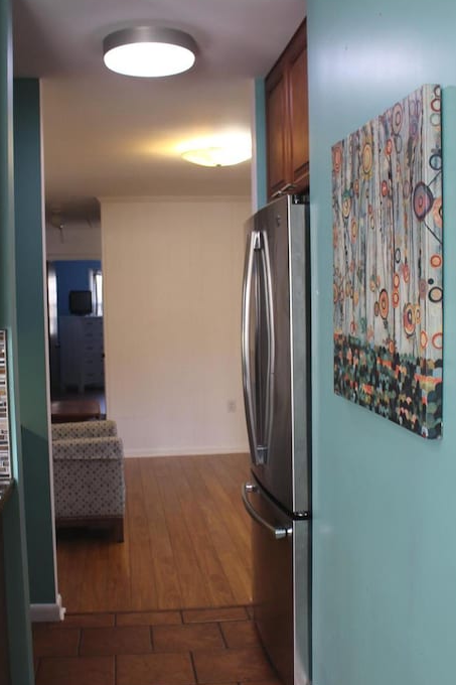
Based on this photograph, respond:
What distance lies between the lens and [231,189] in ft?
22.1

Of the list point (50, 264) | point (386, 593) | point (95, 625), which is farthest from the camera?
point (50, 264)

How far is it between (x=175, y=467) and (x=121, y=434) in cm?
76

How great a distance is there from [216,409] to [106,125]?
370cm

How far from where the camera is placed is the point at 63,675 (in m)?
2.89

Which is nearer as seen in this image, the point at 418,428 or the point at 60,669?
the point at 418,428

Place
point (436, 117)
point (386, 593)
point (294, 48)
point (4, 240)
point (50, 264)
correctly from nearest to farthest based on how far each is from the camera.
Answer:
1. point (436, 117)
2. point (386, 593)
3. point (4, 240)
4. point (294, 48)
5. point (50, 264)

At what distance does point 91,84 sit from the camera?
3359 mm

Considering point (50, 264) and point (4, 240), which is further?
point (50, 264)

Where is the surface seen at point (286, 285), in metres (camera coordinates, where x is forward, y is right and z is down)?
(2.57, 0.20, -0.19)

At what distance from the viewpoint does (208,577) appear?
3.94 meters

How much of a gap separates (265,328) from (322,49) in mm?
963

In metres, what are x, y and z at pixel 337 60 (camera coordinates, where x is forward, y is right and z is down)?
(2.17, 0.31, -0.80)

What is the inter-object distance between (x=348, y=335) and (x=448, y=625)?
2.66ft

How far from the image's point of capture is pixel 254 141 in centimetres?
340

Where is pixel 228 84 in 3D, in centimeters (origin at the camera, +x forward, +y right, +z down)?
(346, 0, -117)

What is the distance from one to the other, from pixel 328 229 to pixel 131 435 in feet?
16.8

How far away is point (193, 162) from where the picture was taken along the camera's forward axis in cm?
502

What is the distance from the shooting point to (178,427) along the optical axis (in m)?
7.21

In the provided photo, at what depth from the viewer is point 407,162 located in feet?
5.17

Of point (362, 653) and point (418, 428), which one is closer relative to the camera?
point (418, 428)

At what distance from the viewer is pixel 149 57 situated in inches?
110

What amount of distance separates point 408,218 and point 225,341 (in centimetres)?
572
